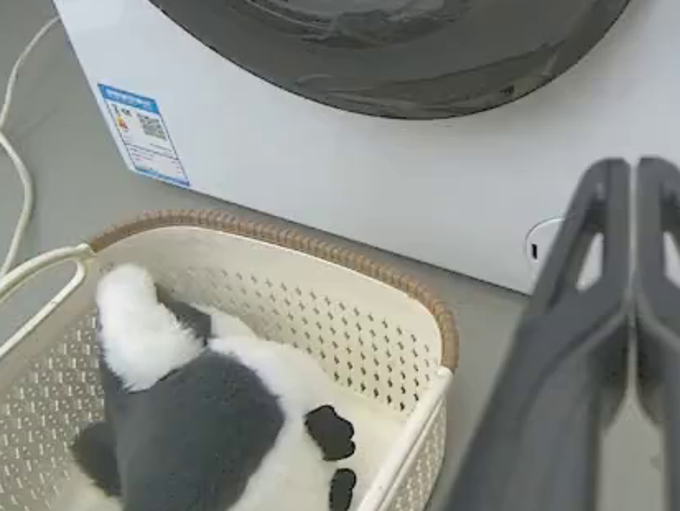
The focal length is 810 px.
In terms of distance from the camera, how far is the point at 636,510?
0.590 metres

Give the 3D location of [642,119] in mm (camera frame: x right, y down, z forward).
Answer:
(192, -86, 500)

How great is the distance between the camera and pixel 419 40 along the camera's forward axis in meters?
0.510

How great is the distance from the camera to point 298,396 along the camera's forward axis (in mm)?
579

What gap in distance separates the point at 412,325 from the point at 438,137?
14.2 cm

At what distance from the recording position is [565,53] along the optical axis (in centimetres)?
44.4

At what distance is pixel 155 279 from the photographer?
697 millimetres

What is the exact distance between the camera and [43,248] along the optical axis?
90.0 cm

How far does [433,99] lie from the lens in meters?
0.532

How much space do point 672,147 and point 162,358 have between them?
0.367 meters

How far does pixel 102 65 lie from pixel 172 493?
15.86 inches

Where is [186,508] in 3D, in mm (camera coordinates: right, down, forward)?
(-84, 148, 562)

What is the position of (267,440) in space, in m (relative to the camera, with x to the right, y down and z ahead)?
(-0.039, 0.112, 0.559)

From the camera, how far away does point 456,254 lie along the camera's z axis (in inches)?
28.27

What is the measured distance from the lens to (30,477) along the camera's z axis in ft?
2.183

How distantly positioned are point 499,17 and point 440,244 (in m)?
0.287
